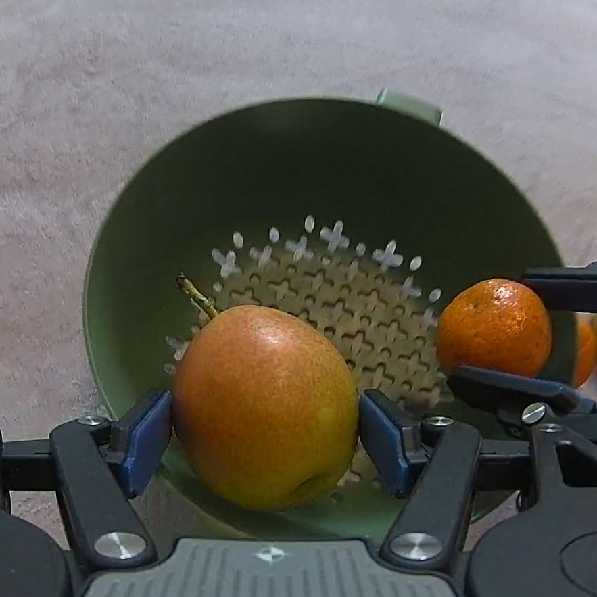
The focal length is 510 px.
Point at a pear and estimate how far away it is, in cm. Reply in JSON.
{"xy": [264, 402], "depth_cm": 12.9}
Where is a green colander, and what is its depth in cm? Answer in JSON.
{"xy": [145, 226], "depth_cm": 21.5}
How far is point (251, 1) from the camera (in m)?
0.415
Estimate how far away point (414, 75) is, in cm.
36.7
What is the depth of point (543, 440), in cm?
8.7
